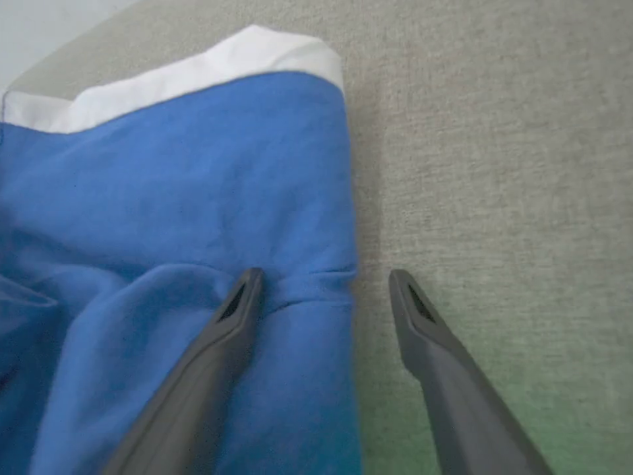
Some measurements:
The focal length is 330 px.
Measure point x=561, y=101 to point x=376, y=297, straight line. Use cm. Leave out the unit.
8.7
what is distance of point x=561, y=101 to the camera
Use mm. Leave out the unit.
100
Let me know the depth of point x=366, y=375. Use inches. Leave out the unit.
4.0
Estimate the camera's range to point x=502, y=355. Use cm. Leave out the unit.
8.9
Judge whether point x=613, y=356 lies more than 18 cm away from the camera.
no
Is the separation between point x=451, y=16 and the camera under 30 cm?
yes
